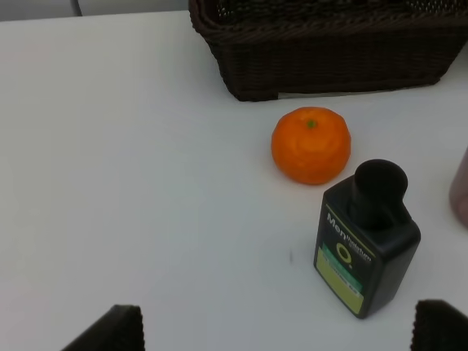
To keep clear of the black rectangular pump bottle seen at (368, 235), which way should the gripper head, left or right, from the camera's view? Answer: left
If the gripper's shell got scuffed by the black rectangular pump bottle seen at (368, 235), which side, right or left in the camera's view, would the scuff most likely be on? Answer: right
